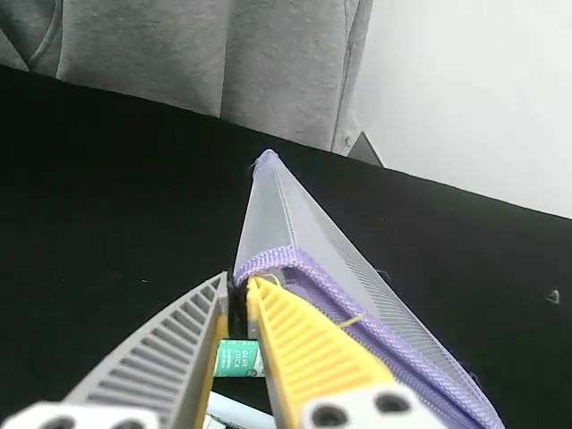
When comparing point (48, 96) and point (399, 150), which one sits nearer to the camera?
point (48, 96)

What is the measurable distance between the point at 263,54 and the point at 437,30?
32.92 inches

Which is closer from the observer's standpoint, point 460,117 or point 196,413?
point 196,413

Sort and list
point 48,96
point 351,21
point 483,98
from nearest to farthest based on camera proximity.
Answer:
point 48,96 → point 351,21 → point 483,98

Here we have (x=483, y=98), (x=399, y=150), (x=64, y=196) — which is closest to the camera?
(x=64, y=196)

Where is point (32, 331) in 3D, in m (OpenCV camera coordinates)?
(-0.138, 0.064, 0.219)

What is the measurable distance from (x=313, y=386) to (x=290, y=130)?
0.491 meters

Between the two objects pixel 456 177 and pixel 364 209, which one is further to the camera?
pixel 456 177

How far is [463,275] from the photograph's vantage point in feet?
1.339

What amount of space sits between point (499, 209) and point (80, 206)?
51.0 centimetres

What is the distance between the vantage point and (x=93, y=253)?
0.271 metres

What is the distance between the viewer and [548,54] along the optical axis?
87.1cm

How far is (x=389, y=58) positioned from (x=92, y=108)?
1.104 metres

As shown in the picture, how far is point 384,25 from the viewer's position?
1.317m

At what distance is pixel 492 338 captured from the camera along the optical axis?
0.354 m

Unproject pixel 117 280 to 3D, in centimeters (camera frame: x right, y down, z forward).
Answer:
(-10.9, 4.3, 26.2)

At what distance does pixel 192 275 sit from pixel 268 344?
0.642 ft

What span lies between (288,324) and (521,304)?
1.256 ft

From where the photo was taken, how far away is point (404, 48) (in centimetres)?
123.8

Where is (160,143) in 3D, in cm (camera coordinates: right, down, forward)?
(-12.2, -6.9, 39.3)

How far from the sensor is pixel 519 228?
53.0 cm

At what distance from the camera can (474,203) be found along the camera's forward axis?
542mm

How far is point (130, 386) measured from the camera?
80 mm
